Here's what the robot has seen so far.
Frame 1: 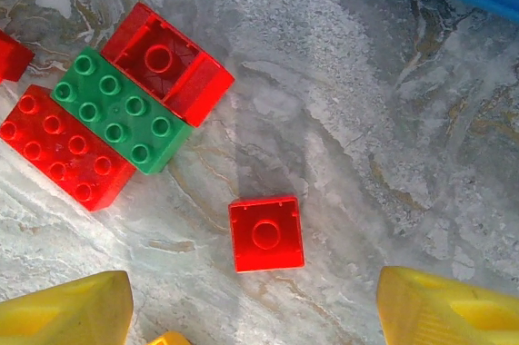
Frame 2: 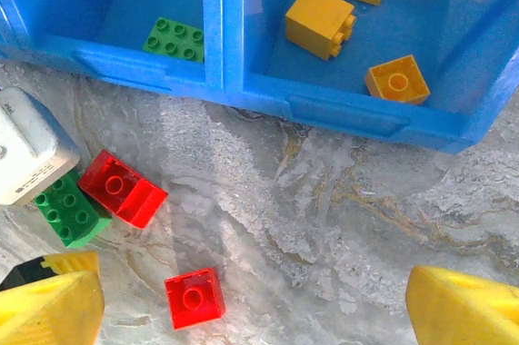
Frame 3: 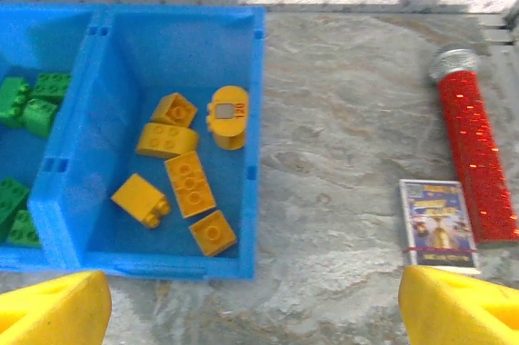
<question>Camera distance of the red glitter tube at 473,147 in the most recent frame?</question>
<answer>Approx. 13.8 inches.</answer>
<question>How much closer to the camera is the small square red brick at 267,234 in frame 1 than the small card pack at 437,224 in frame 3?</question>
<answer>6.8 inches.</answer>
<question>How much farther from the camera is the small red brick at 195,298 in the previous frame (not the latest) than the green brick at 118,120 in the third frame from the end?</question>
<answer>2.4 inches.</answer>
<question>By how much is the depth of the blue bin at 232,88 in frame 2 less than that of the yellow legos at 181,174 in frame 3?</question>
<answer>5.1 inches.</answer>
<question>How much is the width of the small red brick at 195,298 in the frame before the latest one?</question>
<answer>Approx. 1.4 inches.</answer>
